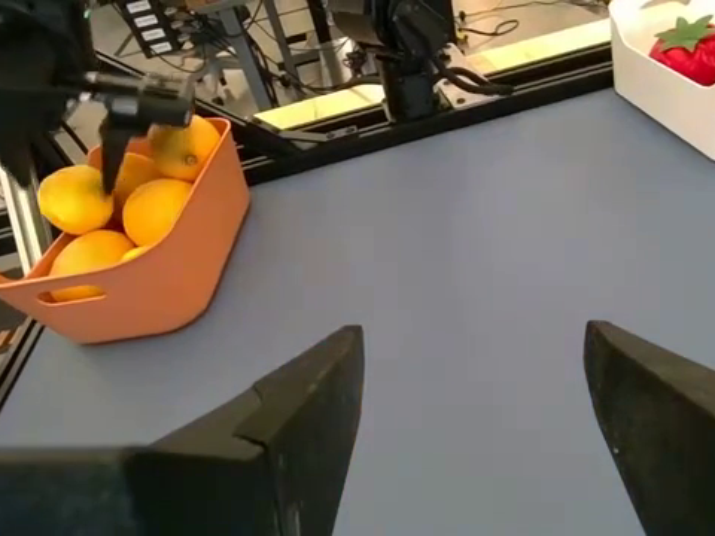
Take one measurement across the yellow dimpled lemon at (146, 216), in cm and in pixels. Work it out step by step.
True span ≈ 5.6 cm
Edge pixels: (134, 241), (168, 178)
Span in the image = √((168 − 134)² + (241 − 178)²) = 72 px
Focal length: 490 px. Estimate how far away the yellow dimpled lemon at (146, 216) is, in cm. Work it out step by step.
Depth = focal length × true span / span in the image = 490 × 5.6 / 72 = 38.1 cm
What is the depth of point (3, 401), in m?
0.346
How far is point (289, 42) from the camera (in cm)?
284.7
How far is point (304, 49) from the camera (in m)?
2.813
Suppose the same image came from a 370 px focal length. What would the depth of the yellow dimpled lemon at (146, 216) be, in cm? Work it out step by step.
Depth = focal length × true span / span in the image = 370 × 5.6 / 72 = 28.8 cm
